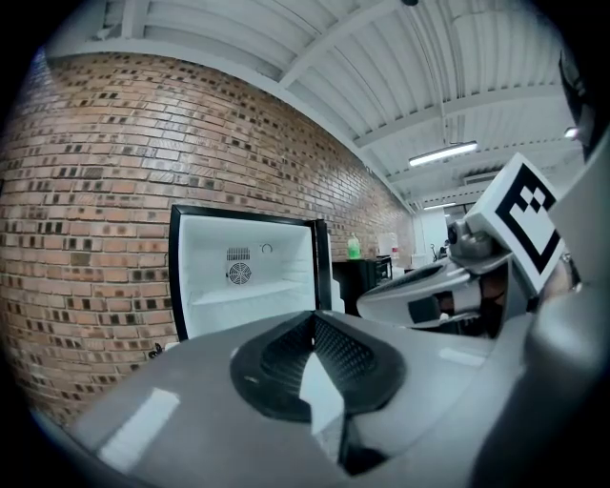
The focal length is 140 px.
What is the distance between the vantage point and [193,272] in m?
0.40

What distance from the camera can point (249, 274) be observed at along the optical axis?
0.53 meters

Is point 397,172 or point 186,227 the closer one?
point 186,227

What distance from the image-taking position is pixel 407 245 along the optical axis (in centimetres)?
375.0

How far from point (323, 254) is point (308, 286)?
12.0 cm

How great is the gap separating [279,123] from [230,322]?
4.355 ft

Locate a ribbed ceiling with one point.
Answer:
(380, 76)

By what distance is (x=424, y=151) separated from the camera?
2044 mm

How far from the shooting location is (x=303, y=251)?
0.50 m

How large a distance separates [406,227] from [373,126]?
330.7 cm

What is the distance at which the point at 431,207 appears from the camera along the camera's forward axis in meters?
4.20

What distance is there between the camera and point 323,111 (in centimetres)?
142.8

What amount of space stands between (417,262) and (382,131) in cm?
421.4

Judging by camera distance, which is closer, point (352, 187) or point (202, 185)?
point (202, 185)

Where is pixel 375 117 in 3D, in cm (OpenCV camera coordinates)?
(94.1, -175.4, 154.6)

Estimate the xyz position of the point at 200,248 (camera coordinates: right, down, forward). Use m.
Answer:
(-0.367, 0.023, 0.423)

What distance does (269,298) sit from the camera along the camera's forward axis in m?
0.58

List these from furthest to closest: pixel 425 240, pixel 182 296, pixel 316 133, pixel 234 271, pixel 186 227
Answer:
pixel 425 240 > pixel 316 133 > pixel 234 271 > pixel 186 227 > pixel 182 296
